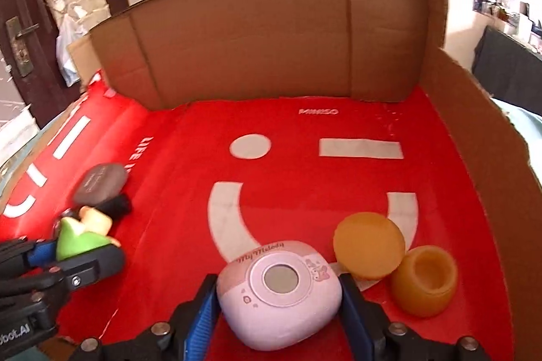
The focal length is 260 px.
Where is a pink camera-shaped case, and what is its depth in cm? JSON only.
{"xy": [278, 293], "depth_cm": 9.5}
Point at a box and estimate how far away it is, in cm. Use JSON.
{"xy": [339, 30], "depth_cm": 17.4}
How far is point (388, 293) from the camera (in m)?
0.12
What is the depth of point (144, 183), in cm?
18.8
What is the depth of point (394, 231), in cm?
12.1
